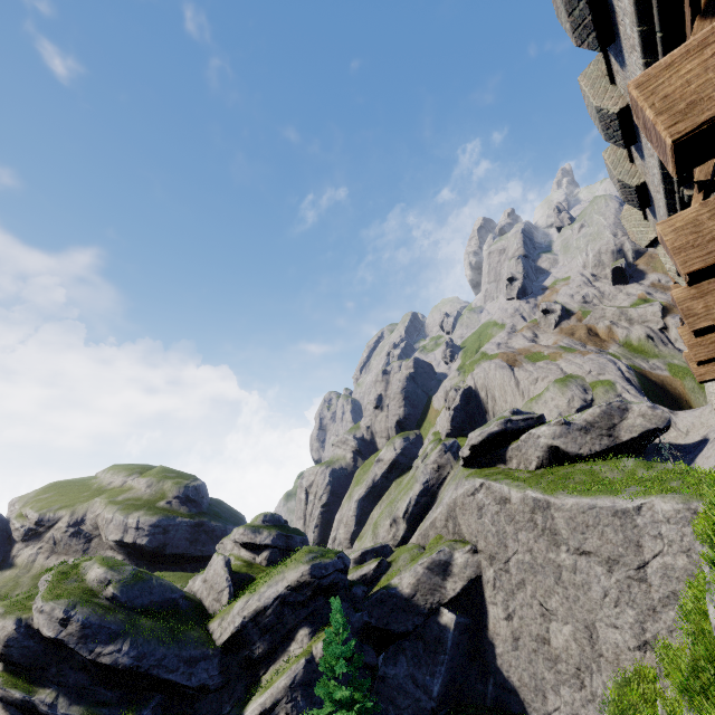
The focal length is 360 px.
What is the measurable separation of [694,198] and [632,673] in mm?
27999

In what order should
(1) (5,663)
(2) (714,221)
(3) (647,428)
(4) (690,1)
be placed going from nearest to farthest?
(2) (714,221) → (4) (690,1) → (1) (5,663) → (3) (647,428)

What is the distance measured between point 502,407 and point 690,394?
2488cm

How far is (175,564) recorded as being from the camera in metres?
51.7

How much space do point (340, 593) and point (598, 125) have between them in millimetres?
34805

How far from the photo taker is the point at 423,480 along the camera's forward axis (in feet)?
162

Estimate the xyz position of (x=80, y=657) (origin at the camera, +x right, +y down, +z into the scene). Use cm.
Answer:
(-2051, 2225, 2652)

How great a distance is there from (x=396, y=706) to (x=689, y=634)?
2557 cm

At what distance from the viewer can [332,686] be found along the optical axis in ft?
73.6

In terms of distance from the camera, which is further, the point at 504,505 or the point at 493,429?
the point at 493,429

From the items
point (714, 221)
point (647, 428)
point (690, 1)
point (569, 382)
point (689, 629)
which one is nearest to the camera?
point (714, 221)

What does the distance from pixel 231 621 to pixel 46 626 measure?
12.9m

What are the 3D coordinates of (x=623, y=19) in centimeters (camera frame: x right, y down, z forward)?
(455, -577, 610)

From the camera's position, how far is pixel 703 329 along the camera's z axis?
377 centimetres

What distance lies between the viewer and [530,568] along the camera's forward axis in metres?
29.1

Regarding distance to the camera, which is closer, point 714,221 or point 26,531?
point 714,221

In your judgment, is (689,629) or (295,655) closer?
(689,629)

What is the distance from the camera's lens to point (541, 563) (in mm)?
28250

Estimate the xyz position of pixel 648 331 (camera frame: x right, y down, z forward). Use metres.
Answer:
(50.01, -4.51, 61.44)

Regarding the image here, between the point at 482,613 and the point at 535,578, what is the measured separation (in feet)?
26.5

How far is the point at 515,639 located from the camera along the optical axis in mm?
30219

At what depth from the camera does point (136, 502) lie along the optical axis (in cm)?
5453

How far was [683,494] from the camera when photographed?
22094mm
